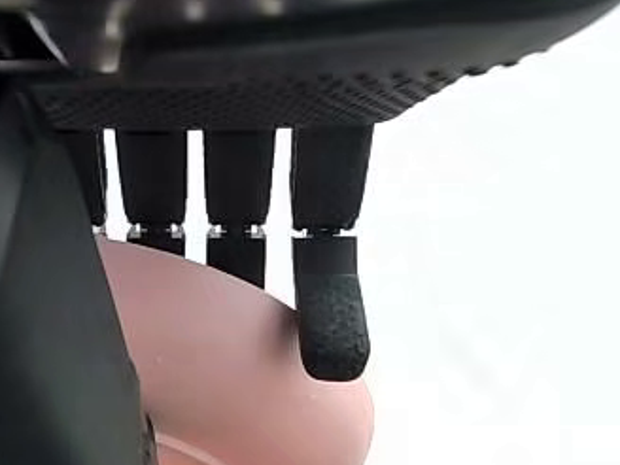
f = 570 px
Please estimate how far point x=299, y=197 lies from the pink cup at x=254, y=428. Use centimetres.
=> 5.0 cm
Please estimate how far point x=184, y=99 lies from point x=242, y=386. Use centimetres.
=> 6.3 cm
Please estimate how far point x=445, y=413 lies from point x=343, y=146. Use centimetres.
=> 35.6 cm
Please estimate how far point x=586, y=371 lies from point x=482, y=322. Use centimetres.
=> 7.3 cm
Find the depth of the pink cup at x=254, y=428. Use centimetres.
=> 11.7 cm
What depth would a depth sensor at the camera report for point x=343, y=146? Use centimetres.
=> 11.5 cm
how far past point x=299, y=197 is point x=482, y=322, depth-wise
Use centimetres.
=> 32.2 cm
Report the depth value at point x=445, y=413. Use centimetres.
=> 42.6 cm
